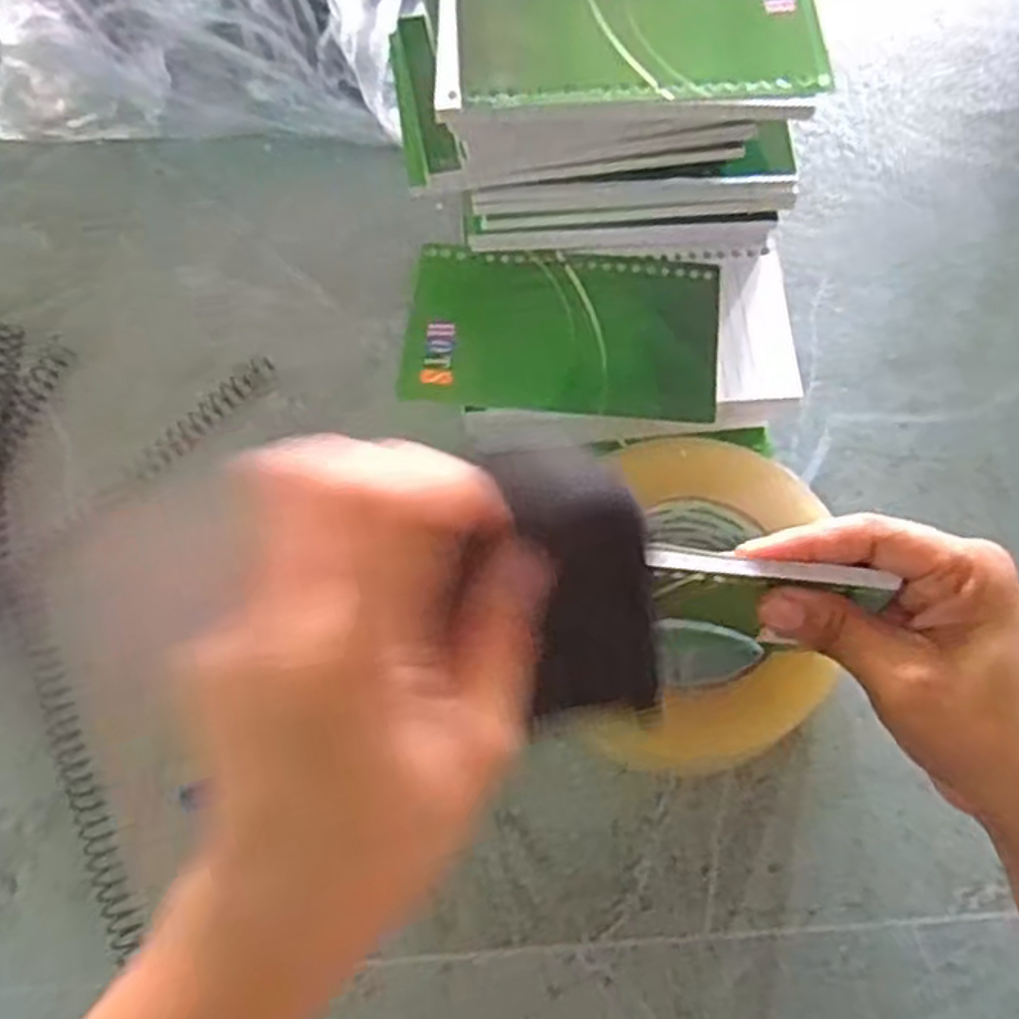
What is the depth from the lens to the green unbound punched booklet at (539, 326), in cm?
40.9
